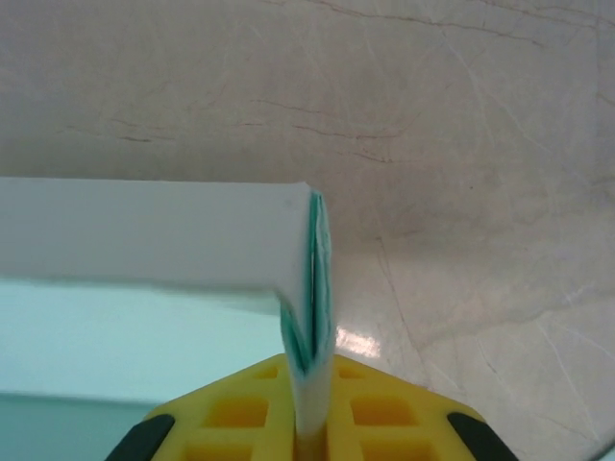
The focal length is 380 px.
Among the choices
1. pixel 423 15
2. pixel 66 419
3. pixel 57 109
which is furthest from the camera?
pixel 66 419

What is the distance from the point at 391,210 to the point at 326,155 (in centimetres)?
2.6

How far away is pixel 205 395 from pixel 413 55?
0.311ft

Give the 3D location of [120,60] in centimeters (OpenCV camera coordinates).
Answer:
(-5.3, -5.0, 10.9)

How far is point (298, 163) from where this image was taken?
0.367 feet

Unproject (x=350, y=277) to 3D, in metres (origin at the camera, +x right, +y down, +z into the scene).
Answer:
(0.015, 0.015, 0.122)

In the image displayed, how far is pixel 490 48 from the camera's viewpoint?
3.78 inches

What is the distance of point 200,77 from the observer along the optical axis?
0.11m

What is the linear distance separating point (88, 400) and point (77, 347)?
2.8 cm

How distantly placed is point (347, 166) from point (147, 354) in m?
0.10

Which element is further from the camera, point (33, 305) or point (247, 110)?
point (33, 305)

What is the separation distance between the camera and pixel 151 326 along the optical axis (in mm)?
129

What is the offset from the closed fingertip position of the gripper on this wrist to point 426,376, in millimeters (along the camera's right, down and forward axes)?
(41, 15, 37)

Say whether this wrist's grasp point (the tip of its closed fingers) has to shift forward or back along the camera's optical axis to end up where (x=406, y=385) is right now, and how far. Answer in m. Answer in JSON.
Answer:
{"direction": "back", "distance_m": 0.020}

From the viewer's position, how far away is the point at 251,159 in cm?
11.3

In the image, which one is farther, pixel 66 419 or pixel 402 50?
pixel 66 419

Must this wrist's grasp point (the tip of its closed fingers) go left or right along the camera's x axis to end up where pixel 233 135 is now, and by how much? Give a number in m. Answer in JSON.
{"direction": "left", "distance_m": 0.022}

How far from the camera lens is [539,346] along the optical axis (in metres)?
0.12

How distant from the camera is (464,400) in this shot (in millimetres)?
131

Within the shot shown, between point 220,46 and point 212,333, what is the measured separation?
90 millimetres

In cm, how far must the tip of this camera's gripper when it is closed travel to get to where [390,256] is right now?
4.5

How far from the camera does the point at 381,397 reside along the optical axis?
0.07 metres

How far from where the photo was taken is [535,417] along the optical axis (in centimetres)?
13.0

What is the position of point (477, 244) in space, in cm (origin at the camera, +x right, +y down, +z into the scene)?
(5.2, 0.4, 11.3)

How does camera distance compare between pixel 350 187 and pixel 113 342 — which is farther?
pixel 113 342

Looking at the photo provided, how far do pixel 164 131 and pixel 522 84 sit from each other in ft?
0.33

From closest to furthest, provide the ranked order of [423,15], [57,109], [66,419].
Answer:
[423,15] < [57,109] < [66,419]
